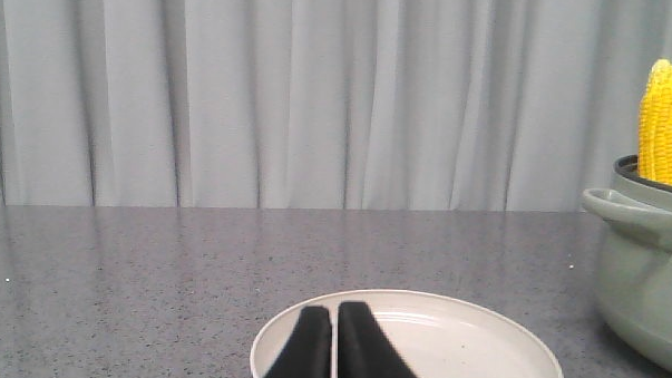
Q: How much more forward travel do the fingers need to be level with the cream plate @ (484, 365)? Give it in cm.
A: 20.8cm
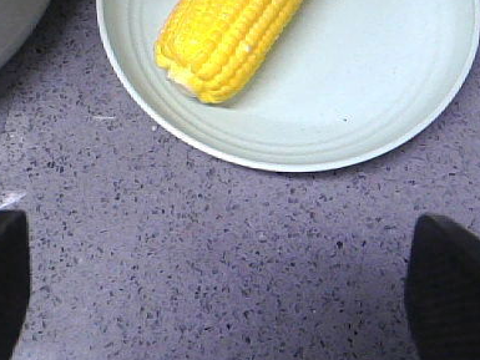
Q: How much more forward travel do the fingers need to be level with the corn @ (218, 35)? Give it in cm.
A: 17.7cm
